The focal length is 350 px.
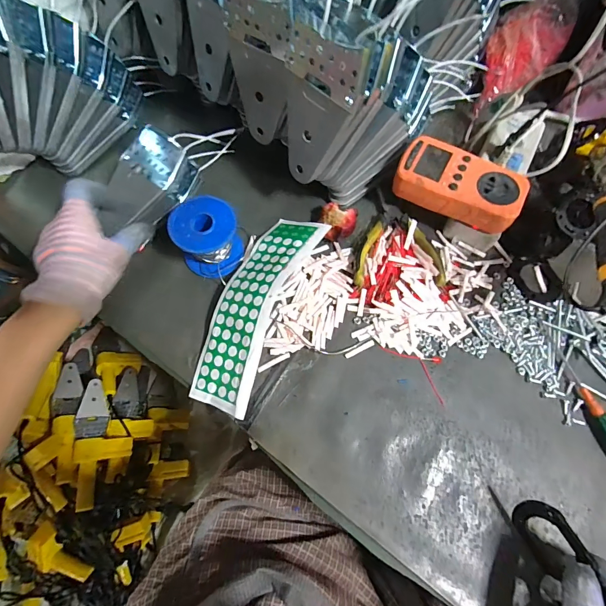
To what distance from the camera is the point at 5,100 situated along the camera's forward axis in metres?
0.334

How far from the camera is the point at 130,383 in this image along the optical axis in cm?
102.4

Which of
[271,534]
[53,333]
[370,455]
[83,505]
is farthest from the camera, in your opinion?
[83,505]

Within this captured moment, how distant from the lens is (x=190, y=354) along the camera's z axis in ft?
1.180

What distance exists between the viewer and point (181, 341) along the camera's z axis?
0.364 meters

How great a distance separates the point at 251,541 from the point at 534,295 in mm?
419

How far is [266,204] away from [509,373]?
326mm

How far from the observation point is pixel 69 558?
85.0 centimetres

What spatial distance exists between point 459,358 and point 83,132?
48.7 centimetres

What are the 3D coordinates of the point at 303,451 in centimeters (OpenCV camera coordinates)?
(0.1, 13.9, 33.5)

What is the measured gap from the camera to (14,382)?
0.888 ft

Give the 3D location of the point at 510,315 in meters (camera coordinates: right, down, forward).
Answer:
(0.222, 0.012, 0.367)

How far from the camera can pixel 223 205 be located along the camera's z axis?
13.80 inches

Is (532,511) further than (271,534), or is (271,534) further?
(271,534)

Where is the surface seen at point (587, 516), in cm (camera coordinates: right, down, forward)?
(25.3, 18.9, 30.7)

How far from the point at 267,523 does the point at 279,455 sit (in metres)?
0.152

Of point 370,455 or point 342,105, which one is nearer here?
point 342,105

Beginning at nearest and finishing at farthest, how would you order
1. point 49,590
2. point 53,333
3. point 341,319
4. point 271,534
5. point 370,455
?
point 53,333 < point 370,455 < point 341,319 < point 271,534 < point 49,590

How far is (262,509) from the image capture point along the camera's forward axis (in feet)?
1.427

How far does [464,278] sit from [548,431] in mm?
167

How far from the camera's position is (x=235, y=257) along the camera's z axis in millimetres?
391

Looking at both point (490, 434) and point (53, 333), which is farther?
point (490, 434)

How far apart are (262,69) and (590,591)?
0.470 metres
